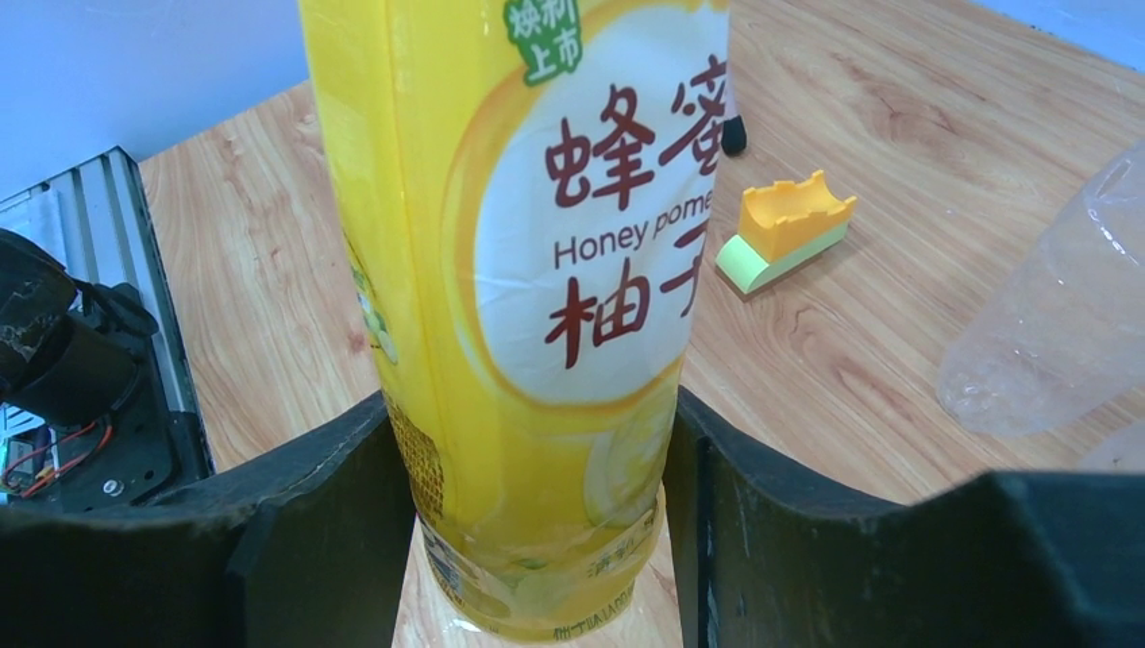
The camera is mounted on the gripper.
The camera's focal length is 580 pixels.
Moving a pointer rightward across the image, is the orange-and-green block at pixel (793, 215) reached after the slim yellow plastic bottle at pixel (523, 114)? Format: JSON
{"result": "yes"}
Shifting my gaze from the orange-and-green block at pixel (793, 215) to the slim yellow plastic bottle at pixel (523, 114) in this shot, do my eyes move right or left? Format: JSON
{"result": "left"}
